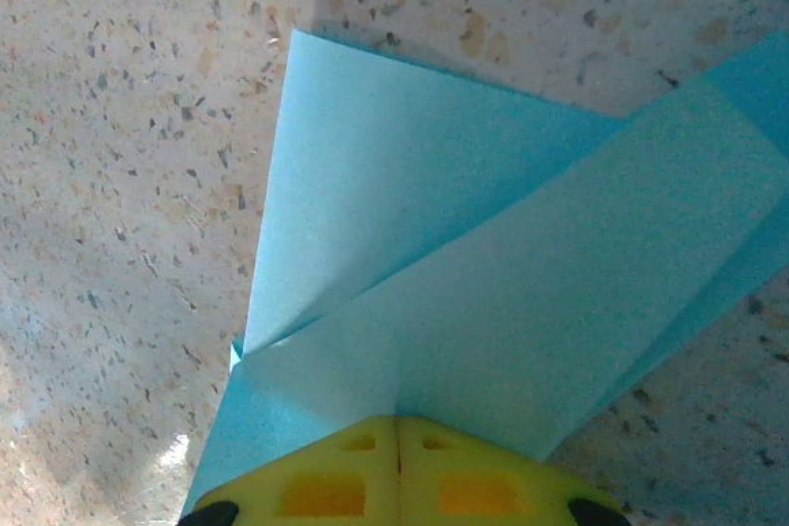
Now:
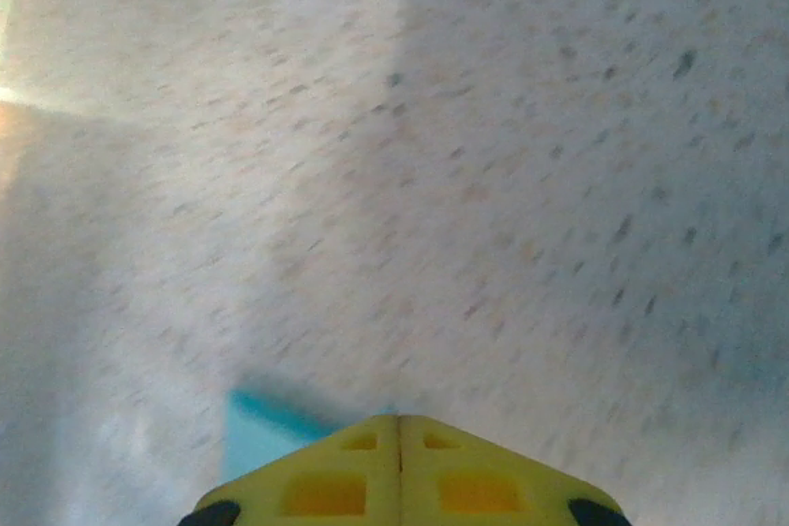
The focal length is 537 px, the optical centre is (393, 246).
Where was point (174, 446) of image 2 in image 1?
[59, 115]
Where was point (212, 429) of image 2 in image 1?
[111, 54]
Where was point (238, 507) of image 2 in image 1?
on the gripper
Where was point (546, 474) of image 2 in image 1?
on the gripper
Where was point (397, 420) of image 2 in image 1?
on the gripper
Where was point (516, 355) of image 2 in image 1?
out of view
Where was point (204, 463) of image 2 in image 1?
[107, 122]
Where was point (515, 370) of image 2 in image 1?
out of view
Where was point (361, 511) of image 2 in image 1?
on the gripper
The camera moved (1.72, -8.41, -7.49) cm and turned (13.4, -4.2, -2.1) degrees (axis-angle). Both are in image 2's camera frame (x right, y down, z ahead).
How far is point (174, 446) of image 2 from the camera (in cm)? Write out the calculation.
In image 1: (59, 115)
Lens distortion: small
Without the rotation = (59, 115) rotated by (-13.4, 4.2, 2.1) degrees = (123, 235)
Shift in y = 235 - 446 = -211 px
Pixels from centre = 235 - 246 = -11 px
Depth = (focal length * move down - pixels from centre * move ahead) / shift = (537 * (-8.41) - (-11) * (-7.49)) / (-211) = (-4516.17 - 82.39) / (-211) = -4598.56 / (-211) = 21.8 cm
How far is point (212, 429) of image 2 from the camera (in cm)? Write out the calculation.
In image 1: (111, 54)
Lens distortion: small
Without the rotation = (111, 54) rotated by (-13.4, 4.2, 2.1) degrees = (177, 182)
Shift in y = 182 - 429 = -247 px
Pixels from centre = 182 - 246 = -64 px
Depth = (focal length * move down - pixels from centre * move ahead) / shift = (537 * (-8.41) - (-64) * (-7.49)) / (-247) = (-4516.17 - 479.36) / (-247) = -4995.53 / (-247) = 20.2 cm
